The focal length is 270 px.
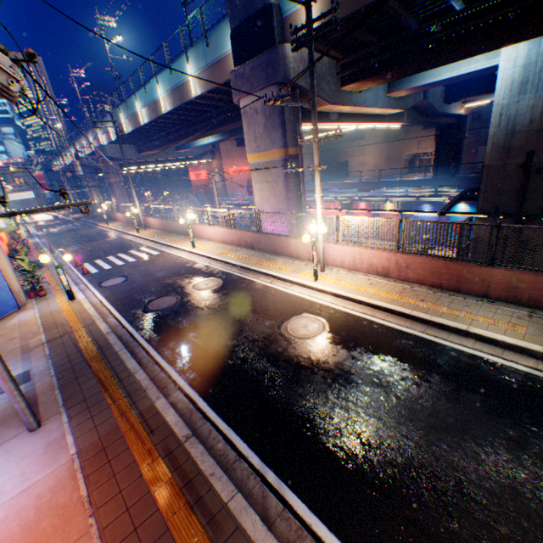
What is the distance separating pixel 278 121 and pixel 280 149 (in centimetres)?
126

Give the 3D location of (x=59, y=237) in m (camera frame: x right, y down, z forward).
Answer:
(-22.95, -3.63, 29.44)

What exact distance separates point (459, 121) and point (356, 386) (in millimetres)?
39182

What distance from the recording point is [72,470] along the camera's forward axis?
4656 millimetres

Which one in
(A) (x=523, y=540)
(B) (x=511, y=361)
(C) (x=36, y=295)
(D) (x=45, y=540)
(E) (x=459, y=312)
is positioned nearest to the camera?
(A) (x=523, y=540)

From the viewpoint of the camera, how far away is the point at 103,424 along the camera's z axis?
18.0ft

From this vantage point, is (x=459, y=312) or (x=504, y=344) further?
(x=459, y=312)

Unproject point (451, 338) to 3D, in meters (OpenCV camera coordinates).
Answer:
(4.62, 1.71, 6.96)

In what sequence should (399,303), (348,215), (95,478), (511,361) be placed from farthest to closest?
(348,215)
(399,303)
(511,361)
(95,478)

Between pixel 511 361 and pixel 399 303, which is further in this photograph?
pixel 399 303

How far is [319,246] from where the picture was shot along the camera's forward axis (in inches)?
436

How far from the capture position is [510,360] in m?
6.05

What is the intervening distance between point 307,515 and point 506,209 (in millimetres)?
18855

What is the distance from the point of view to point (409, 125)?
2547 cm

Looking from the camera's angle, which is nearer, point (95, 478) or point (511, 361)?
point (95, 478)

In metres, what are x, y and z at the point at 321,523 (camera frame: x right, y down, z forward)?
(0.70, 3.48, 3.74)

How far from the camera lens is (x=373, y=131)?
5047cm

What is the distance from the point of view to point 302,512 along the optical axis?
12.8ft

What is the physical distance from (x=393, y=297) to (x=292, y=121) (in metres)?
10.0

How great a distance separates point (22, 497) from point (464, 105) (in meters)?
40.4

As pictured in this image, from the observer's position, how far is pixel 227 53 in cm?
1522

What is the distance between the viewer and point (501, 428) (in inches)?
184

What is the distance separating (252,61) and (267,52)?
1.10 m
